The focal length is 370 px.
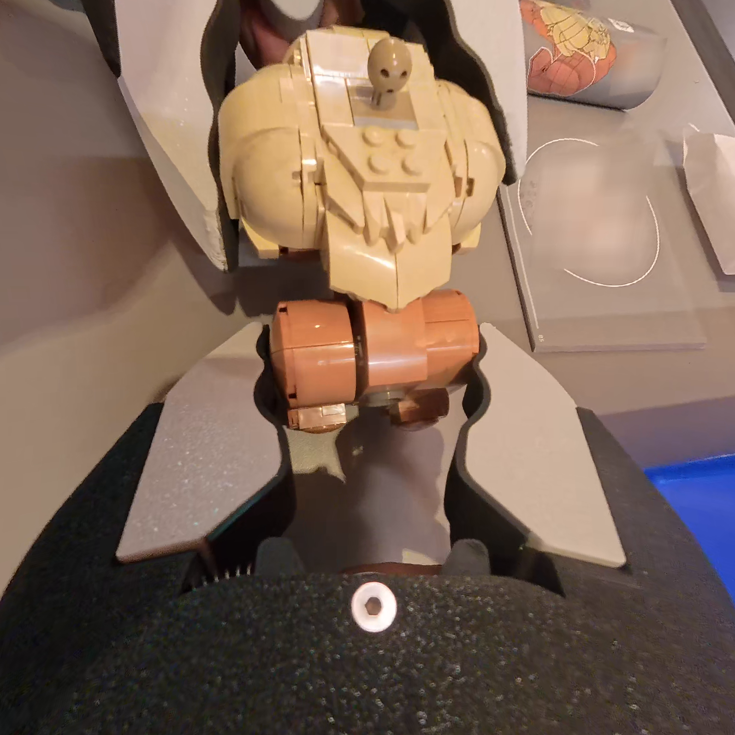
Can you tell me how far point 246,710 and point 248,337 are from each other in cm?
8.7

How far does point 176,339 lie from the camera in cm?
16.4

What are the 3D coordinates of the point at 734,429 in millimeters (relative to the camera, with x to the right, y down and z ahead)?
(218, 36, 219)

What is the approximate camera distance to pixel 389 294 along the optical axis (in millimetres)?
94

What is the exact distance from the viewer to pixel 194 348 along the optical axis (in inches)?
6.48

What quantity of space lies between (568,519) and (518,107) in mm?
114

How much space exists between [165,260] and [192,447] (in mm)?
128

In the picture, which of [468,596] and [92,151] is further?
[92,151]

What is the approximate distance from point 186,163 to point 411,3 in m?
0.083

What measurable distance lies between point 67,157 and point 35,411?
0.397 feet

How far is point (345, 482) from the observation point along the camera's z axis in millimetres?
164

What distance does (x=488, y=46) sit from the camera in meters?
0.102

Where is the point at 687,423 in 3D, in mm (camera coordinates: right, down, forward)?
(184, 31, 213)

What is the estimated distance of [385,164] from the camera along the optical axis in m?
0.085

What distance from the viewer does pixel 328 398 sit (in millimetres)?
104

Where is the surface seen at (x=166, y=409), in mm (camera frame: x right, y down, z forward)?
(-47, 9, 88)

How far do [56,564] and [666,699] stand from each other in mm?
84

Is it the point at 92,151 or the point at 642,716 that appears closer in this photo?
the point at 642,716

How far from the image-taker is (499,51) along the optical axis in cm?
10.2

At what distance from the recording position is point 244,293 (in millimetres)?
176

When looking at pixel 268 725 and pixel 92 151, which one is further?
pixel 92 151
